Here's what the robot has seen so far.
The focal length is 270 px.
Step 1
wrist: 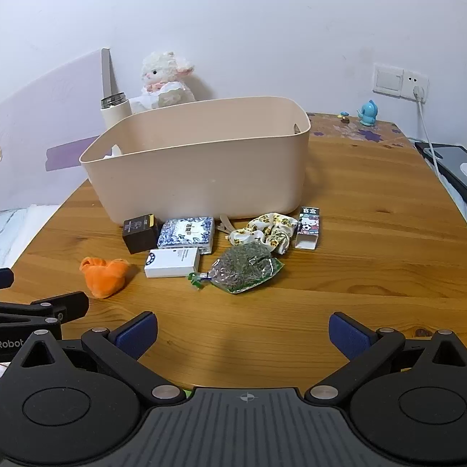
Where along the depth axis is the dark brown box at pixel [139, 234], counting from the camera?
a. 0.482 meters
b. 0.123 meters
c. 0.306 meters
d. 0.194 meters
c
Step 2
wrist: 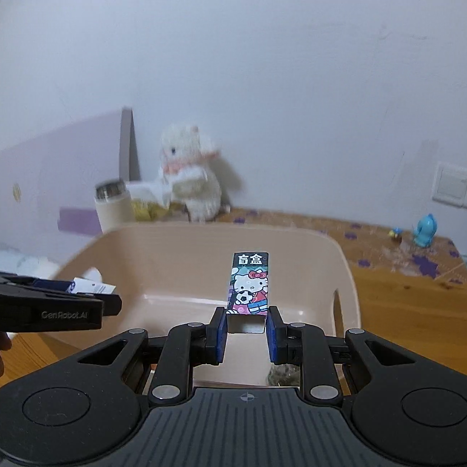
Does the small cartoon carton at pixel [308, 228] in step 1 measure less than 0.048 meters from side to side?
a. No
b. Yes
b
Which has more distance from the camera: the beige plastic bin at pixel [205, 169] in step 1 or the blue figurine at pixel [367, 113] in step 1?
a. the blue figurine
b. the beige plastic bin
a
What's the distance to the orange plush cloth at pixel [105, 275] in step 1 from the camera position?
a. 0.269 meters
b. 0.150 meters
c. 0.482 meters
a
